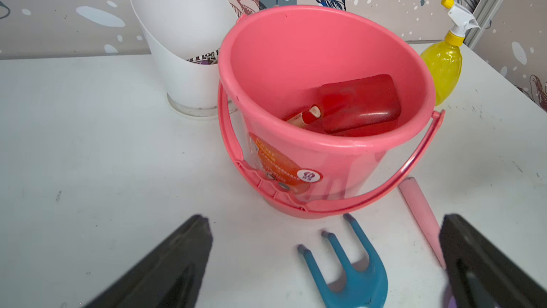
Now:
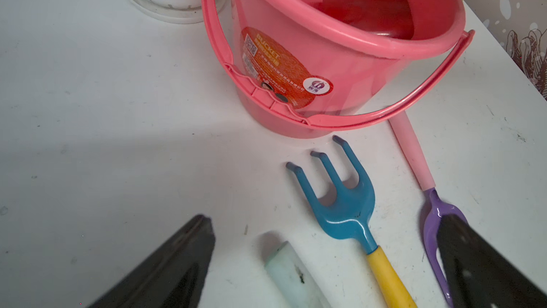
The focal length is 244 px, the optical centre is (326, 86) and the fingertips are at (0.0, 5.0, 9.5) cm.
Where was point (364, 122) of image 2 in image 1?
[358, 203]
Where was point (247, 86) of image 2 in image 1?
[254, 179]
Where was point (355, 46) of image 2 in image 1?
[323, 149]
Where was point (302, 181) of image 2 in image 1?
[312, 266]
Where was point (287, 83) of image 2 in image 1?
[285, 174]
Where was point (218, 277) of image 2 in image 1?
out of view
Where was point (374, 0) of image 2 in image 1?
[362, 84]
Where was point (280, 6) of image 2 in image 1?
[263, 126]
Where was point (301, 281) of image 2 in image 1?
out of view
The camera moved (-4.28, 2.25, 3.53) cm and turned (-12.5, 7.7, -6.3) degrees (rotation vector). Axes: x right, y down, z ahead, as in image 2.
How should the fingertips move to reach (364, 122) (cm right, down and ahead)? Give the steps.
Same point in image 1: (358, 203)
Lens distortion: small
Corrected for the turn = (358, 203) rotated by (12.5, -7.7, 6.3) degrees = (315, 143)
Shift in x = 315 - 364 = -49 px
Pixels from centre = 315 - 326 = -11 px
Depth = (focal length * move right - pixels from centre * move ahead) / shift = (244 * (-4.28) - (-11) * 3.53) / (-49) = (-1044.32 - (-38.83)) / (-49) = -1005.49 / (-49) = 20.5 cm
Right of the camera ≈ 3.2 cm
Down from the camera ≈ 2.8 cm
Offset = (right, down, depth) - fingertips = (3.2, 2.8, 20.5) - (0.0, 5.0, 9.5) = (3.2, -2.2, 11.0) cm
Would the fingertips close on that exact spot? no
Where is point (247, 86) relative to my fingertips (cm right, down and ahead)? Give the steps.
Same point in image 1: (254, 179)
Lens distortion: small
Corrected for the turn = (254, 179) rotated by (12.5, -7.7, 6.3) degrees = (215, 115)
Shift in x = 215 - 247 = -32 px
Pixels from centre = 215 - 326 = -111 px
Depth = (focal length * move right - pixels from centre * move ahead) / shift = (244 * (-4.28) - (-111) * 3.53) / (-32) = (-1044.32 - (-391.83)) / (-32) = -652.49 / (-32) = 20.4 cm
Right of the camera = (x - centre x) * depth / focal length = (247 - 326) * 20.4 / 244 = -6.6 cm
Down from the camera = (y - centre y) * depth / focal length = (86 - 86) * 20.4 / 244 = 0.0 cm
Offset = (right, down, depth) - fingertips = (-6.6, 0.0, 20.4) - (0.0, 5.0, 9.5) = (-6.6, -5.0, 10.9) cm
Would the fingertips close on that exact spot? no
